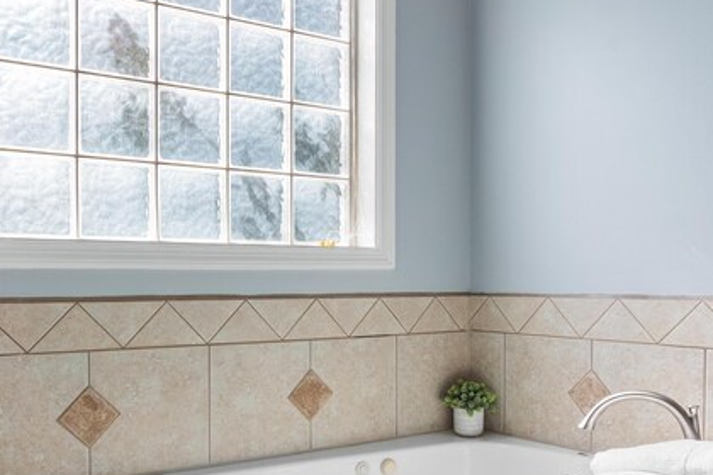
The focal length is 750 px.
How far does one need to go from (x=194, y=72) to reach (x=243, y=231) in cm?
51

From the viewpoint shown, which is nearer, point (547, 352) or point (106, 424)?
point (106, 424)

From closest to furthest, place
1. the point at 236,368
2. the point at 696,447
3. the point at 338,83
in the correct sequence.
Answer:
the point at 696,447 → the point at 236,368 → the point at 338,83

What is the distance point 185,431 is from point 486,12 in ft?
5.97

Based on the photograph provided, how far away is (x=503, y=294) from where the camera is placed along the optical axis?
2.69 m

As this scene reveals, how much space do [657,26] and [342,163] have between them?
104cm

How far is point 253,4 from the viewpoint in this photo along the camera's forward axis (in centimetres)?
239

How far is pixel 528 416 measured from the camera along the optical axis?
2584mm

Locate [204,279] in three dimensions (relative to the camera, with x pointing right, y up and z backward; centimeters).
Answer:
(-44, -12, -213)

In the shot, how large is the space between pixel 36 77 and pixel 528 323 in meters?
1.74

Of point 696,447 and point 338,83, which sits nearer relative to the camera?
point 696,447

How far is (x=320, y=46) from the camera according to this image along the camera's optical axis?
256 centimetres

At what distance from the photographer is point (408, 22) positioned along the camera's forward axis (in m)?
2.66

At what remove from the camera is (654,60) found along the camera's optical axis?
229 centimetres

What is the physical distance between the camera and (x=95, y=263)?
1921mm

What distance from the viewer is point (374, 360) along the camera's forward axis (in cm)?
251

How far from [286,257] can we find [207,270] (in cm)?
27

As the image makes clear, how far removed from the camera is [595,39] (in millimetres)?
2451

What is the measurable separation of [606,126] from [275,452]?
4.71ft

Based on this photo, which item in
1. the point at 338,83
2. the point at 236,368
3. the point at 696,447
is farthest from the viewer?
the point at 338,83

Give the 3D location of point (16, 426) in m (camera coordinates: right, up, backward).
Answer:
(-0.85, -0.47, -1.79)

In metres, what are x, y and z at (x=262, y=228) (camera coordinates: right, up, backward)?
(-0.30, 0.03, -2.37)
